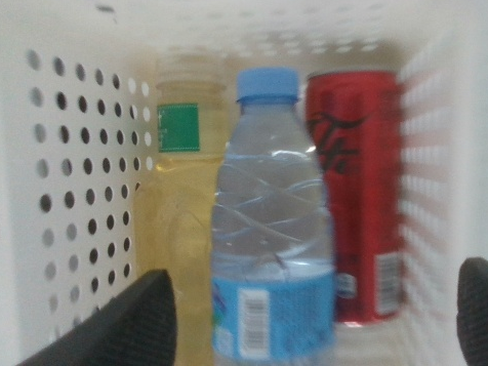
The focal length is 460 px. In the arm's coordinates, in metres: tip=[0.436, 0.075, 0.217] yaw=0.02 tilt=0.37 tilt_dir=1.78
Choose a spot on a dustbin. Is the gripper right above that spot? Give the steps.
Dustbin: at (80, 181)
Spot straight below the gripper: (331, 245)
Error right in the picture ≈ -0.125 m
Error up in the picture ≈ 0.035 m
Picture right, in the arm's axes = (cos(yaw), sin(yaw)) = (cos(0.02), sin(0.02)) = (1.000, 0.020)
Picture up, in the arm's axes = (-sin(yaw), cos(yaw)) = (-0.020, 1.000)
Move = error right * picture right + error up * picture up = -0.125 * (1.000, 0.020) + 0.035 * (-0.020, 1.000) = (-0.126, 0.033) m
Target = tip + move = (0.436, 0.075) + (-0.126, 0.033) = (0.310, 0.108) m
Distance to move = sqrt((-0.126)^2 + 0.033^2) = 0.130 m
Lined up (within 0.02 m)? 0.130 >= 0.02, so no
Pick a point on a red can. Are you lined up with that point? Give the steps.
Red can: at (356, 192)
Spot straight below the gripper: (331, 245)
Error right in the picture ≈ 0.013 m
Error up in the picture ≈ 0.024 m
Picture right, in the arm's axes = (cos(yaw), sin(yaw)) = (cos(0.02), sin(0.02)) = (1.000, 0.020)
Picture up, in the arm's axes = (-sin(yaw), cos(yaw)) = (-0.020, 1.000)
Move = error right * picture right + error up * picture up = 0.013 * (1.000, 0.020) + 0.024 * (-0.020, 1.000) = (0.013, 0.024) m
Target = tip + move = (0.436, 0.075) + (0.013, 0.024) = (0.449, 0.099) m
Distance to move = sqrt(0.013^2 + 0.024^2) = 0.027 m
Lined up (within 0.02 m)? 0.027 >= 0.02, so no
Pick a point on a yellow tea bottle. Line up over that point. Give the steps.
Yellow tea bottle: at (188, 202)
Spot straight below the gripper: (331, 245)
Error right in the picture ≈ -0.086 m
Error up in the picture ≈ 0.021 m
Picture right, in the arm's axes = (cos(yaw), sin(yaw)) = (cos(0.02), sin(0.02)) = (1.000, 0.020)
Picture up, in the arm's axes = (-sin(yaw), cos(yaw)) = (-0.020, 1.000)
Move = error right * picture right + error up * picture up = -0.086 * (1.000, 0.020) + 0.021 * (-0.020, 1.000) = (-0.086, 0.019) m
Target = tip + move = (0.436, 0.075) + (-0.086, 0.019) = (0.350, 0.094) m
Distance to move = sqrt((-0.086)^2 + 0.019^2) = 0.088 m
Already lined up (within 0.02 m)? 0.088 >= 0.02, so no
